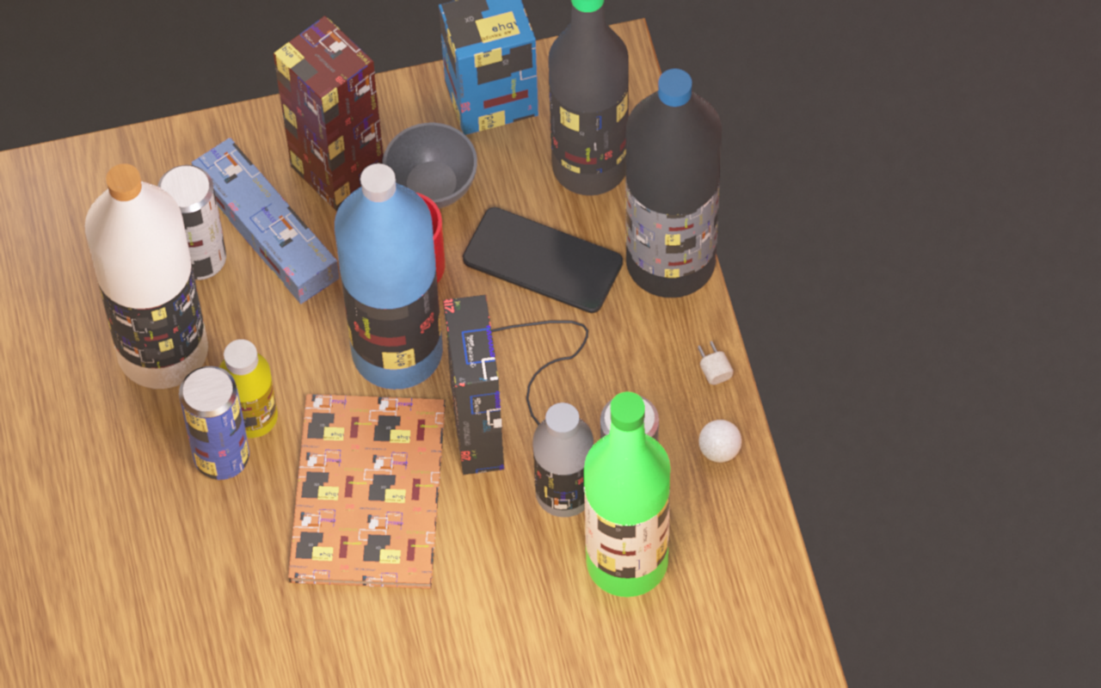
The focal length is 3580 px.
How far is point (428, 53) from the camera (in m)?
4.658
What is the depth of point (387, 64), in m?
4.651
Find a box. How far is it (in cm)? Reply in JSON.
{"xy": [329, 110], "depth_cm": 336.0}
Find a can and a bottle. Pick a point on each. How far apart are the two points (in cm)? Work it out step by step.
Can: at (214, 422), depth: about 326.6 cm
Bottle: at (561, 461), depth: about 325.2 cm
Offset in the image plane: about 31.8 cm
Depth offset = 326.6 - 325.2 = 1.4 cm
Distance = sqrt(offset in the image plane^2 + depth offset^2) = sqrt(31.8^2 + 1.4^2) = 31.8 cm
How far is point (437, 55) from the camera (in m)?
4.657
